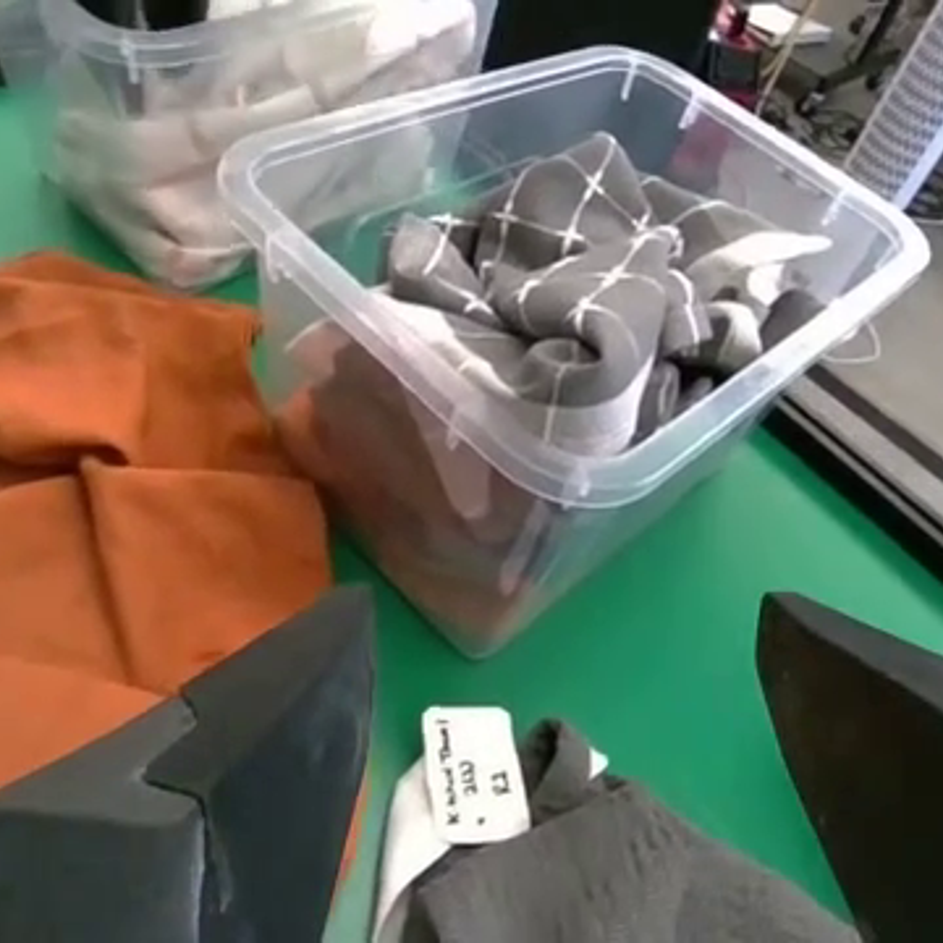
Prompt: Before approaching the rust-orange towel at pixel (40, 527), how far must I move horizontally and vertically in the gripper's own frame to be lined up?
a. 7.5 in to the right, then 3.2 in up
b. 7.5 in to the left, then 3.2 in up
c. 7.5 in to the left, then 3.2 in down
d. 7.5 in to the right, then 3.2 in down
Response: c

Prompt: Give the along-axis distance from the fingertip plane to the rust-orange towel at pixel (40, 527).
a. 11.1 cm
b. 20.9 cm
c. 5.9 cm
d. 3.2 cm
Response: b

